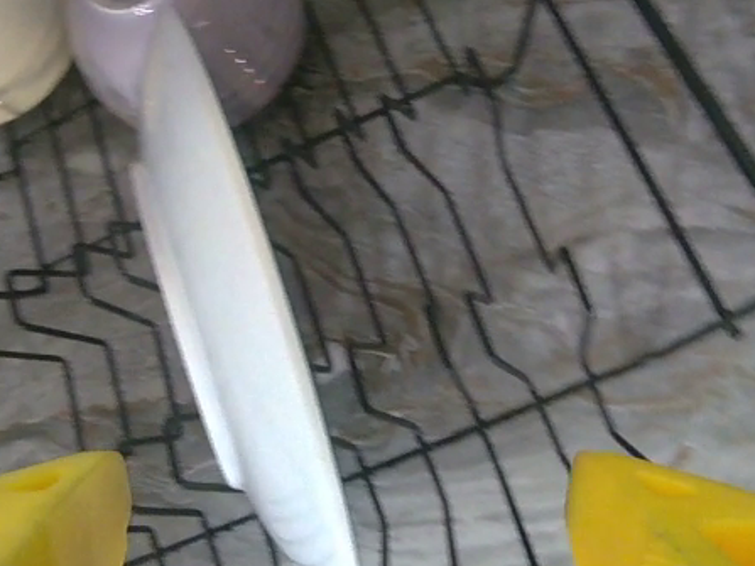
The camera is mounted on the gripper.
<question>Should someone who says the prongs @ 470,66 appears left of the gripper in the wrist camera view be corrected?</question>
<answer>yes</answer>
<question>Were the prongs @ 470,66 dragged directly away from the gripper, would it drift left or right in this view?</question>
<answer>right</answer>
